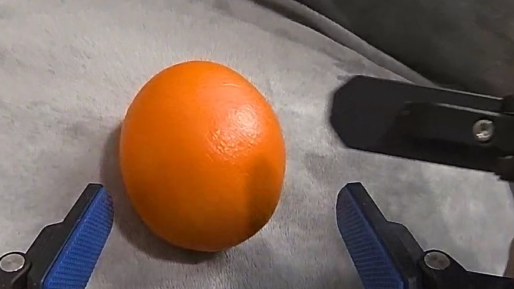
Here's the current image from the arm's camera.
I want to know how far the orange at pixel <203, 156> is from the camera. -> Depth: 11.1 centimeters.
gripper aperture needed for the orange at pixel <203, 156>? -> The orange at pixel <203, 156>: about 6.0 centimeters.
